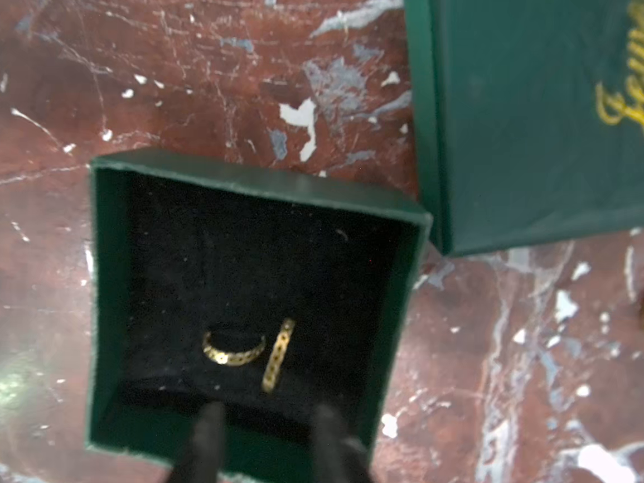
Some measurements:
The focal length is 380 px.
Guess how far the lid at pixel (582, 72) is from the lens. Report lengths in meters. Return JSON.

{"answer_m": 0.09}

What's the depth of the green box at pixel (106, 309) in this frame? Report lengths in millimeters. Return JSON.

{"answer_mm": 104}

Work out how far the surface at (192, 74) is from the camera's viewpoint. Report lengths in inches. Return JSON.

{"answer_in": 4}

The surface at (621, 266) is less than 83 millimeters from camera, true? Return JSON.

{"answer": false}

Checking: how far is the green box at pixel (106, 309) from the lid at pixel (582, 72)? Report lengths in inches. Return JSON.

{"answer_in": 5}

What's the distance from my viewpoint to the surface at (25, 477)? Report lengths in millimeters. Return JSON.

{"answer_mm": 153}

